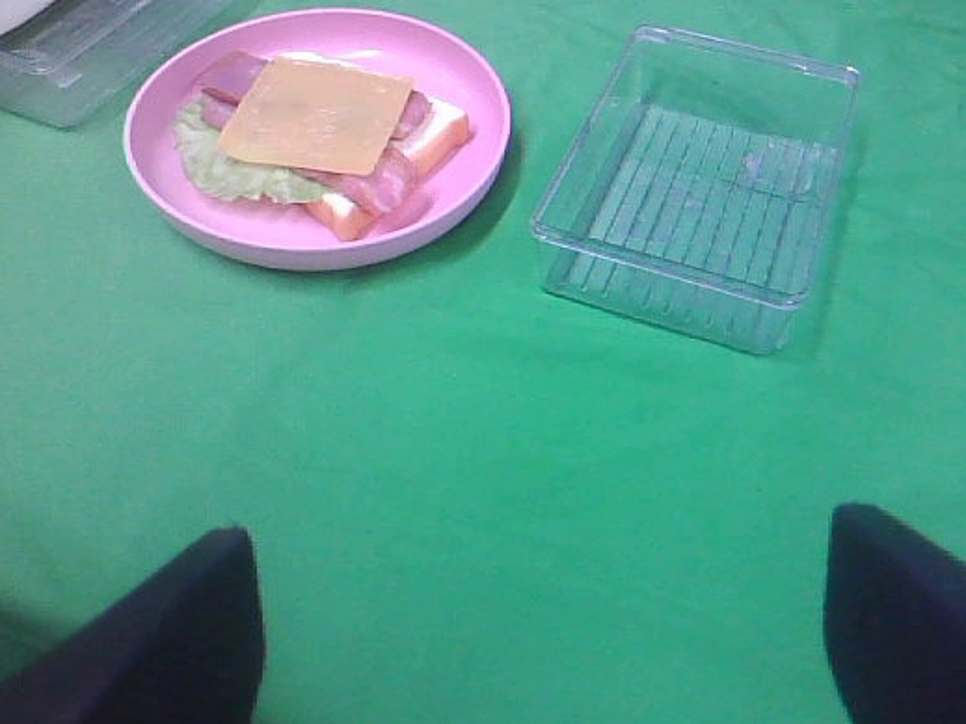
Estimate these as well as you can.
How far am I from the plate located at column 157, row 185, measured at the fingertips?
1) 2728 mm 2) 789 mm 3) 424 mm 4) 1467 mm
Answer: 3)
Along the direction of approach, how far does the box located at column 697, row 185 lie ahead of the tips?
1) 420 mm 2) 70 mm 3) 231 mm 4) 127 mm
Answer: 1)
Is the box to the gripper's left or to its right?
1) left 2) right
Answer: 2)
